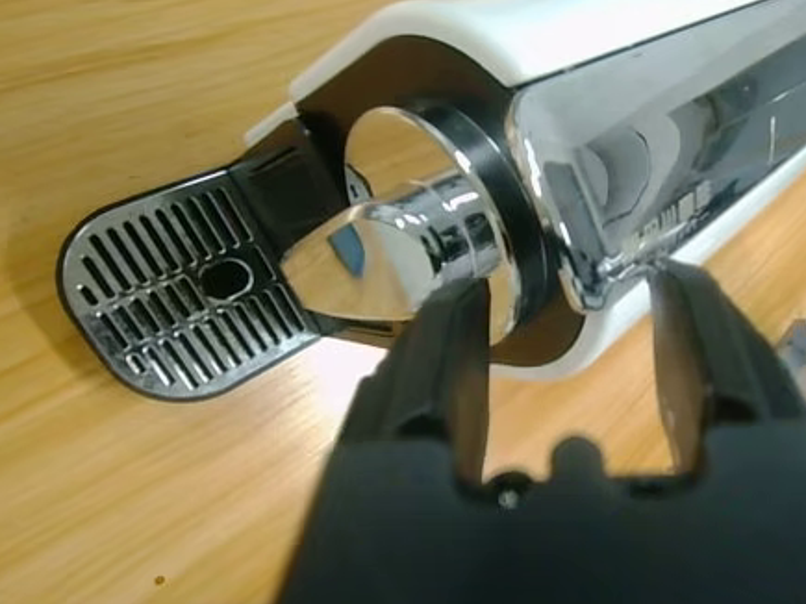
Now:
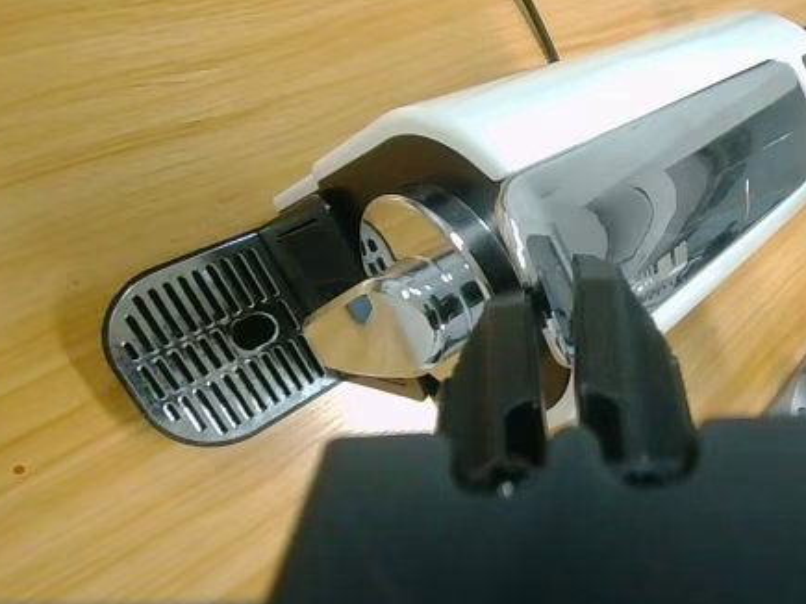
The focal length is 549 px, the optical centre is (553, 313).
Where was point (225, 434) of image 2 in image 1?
[196, 389]
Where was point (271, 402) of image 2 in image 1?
[246, 357]
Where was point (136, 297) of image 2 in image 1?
[93, 236]
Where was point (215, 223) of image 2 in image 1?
[180, 159]
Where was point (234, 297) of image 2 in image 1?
[203, 240]
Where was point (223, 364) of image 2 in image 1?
[192, 313]
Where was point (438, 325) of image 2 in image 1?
[438, 262]
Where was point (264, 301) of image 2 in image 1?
[236, 246]
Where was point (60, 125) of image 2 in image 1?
[8, 41]
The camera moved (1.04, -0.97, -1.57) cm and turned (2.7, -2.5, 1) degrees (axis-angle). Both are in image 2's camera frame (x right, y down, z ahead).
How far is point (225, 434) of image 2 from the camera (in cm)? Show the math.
Match in image 1: (196, 389)
Lens distortion: small
With the camera's turn undone = (196, 389) rotated by (-2.7, 2.5, -1) degrees = (228, 419)
Shift in y = 419 - 434 = -15 px
Pixels from centre = 419 - 313 = 106 px
Depth = (focal length × move down - pixels from centre × move ahead) / shift = (549 × (-0.97) - 106 × (-1.57)) / (-15) = (-532.53 - (-166.42)) / (-15) = -366.11 / (-15) = 24.4 cm
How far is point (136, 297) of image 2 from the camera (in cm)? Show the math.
Match in image 1: (93, 236)
Lens distortion: small
With the camera's turn undone = (93, 236) rotated by (-2.7, 2.5, -1) degrees = (134, 272)
Shift in y = 272 - 297 = -25 px
Pixels from centre = 272 - 313 = -41 px
Depth = (focal length × move down - pixels from centre × move ahead) / shift = (549 × (-0.97) - (-41) × (-1.57)) / (-25) = (-532.53 - 64.37) / (-25) = -596.9 / (-25) = 23.9 cm
